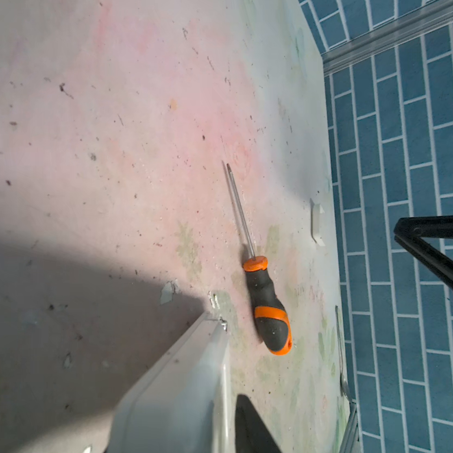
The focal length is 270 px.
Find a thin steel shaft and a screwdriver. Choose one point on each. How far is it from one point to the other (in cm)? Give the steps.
Thin steel shaft: pixel (228, 163), depth: about 20.9 cm
Screwdriver: pixel (271, 321), depth: about 22.0 cm
Gap in the image plane: about 12.1 cm
Depth gap = 22.0 - 20.9 = 1.1 cm
Total distance = sqrt(gap in the image plane^2 + depth gap^2) = sqrt(12.1^2 + 1.1^2) = 12.1 cm
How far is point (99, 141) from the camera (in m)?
0.123
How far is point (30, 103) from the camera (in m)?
0.100
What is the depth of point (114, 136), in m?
0.130
